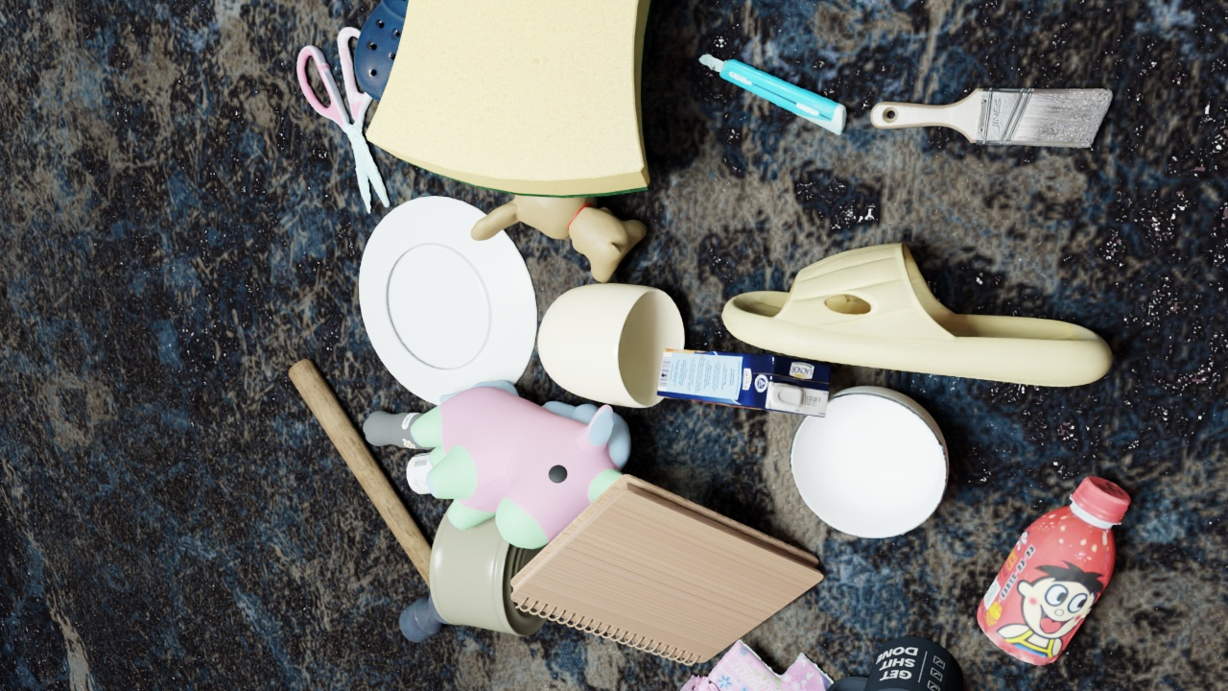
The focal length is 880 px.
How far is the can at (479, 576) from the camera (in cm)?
81.4
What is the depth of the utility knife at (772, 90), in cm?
66.2
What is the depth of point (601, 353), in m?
0.69
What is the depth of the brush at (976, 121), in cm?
60.3
